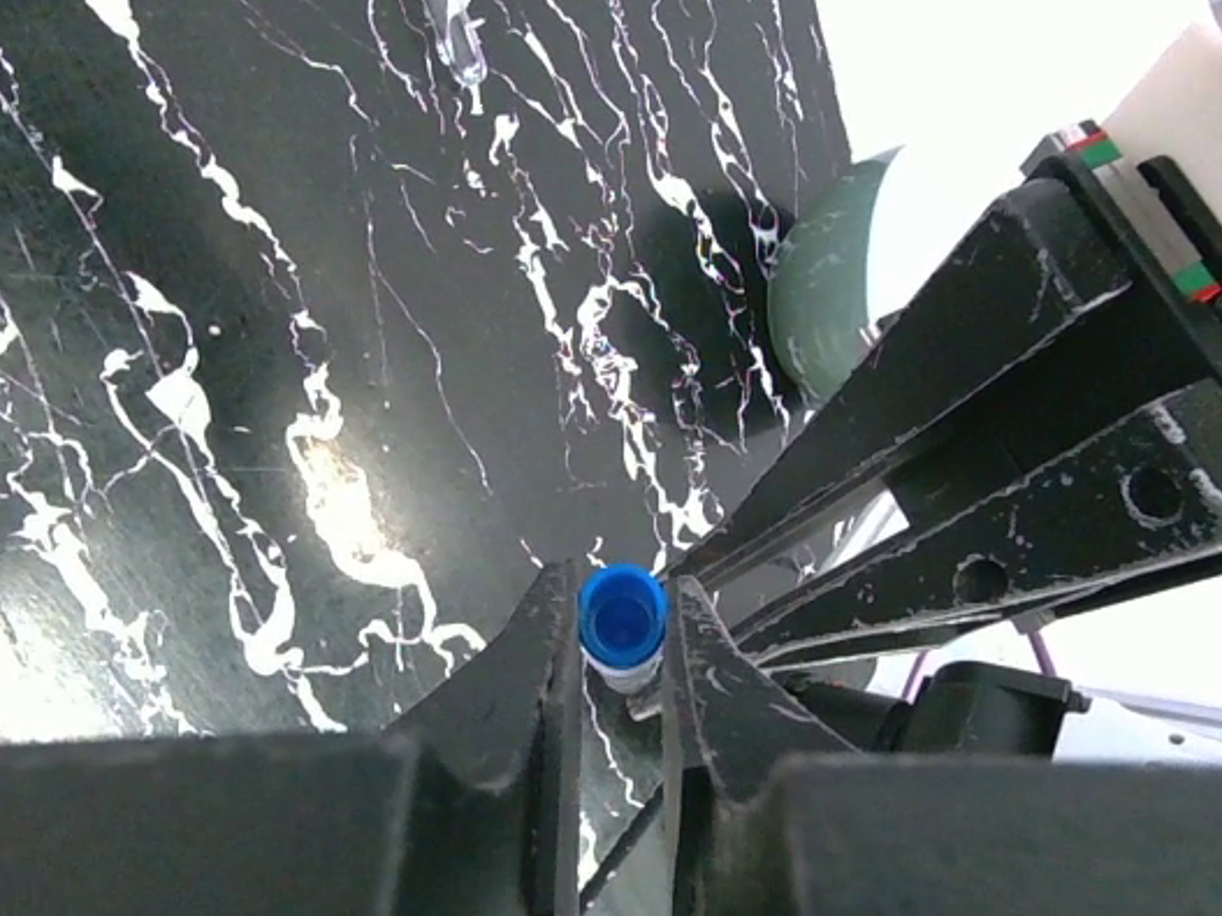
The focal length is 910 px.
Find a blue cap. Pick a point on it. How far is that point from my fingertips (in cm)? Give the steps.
Where the fingertips would meet: at (629, 592), depth ≈ 14.9 cm
Blue cap: at (624, 604), depth ≈ 12.7 cm
Forward = object depth - fingertip depth = 12.7 - 14.9 = -2.2 cm
Right of the fingertips ≈ 0.0 cm
Down from the fingertips ≈ -0.1 cm
Straight-line distance = √(forward² + right² + down²) = √((-2.2)² + 0.0² + (-0.1)²) = 2.2 cm
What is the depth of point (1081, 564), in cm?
13.5
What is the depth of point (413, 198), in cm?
30.8
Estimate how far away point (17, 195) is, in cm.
22.0
